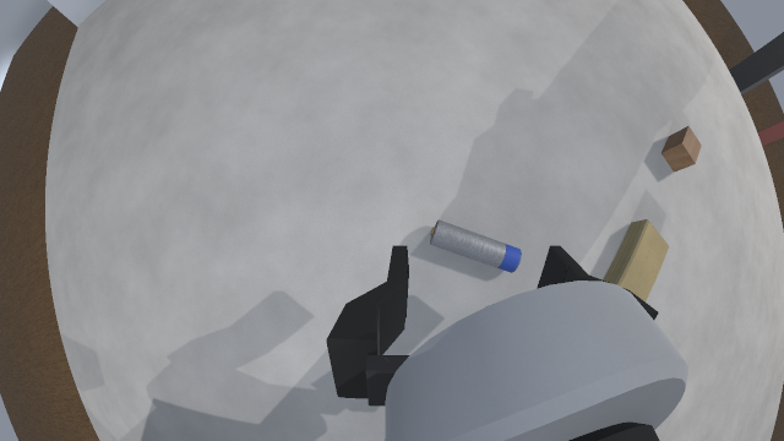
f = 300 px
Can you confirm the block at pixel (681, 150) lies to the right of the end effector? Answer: yes
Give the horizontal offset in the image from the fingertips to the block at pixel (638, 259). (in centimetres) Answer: About 11.8 centimetres to the right, I think.
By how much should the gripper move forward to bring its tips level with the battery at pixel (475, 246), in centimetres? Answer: Roughly 2.9 centimetres.
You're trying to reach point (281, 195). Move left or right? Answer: Left, I think.
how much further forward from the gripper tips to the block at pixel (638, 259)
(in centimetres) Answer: 1.7 centimetres in the pointing direction.
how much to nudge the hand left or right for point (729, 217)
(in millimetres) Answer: 305 millimetres to the right to line up with point (729, 217).
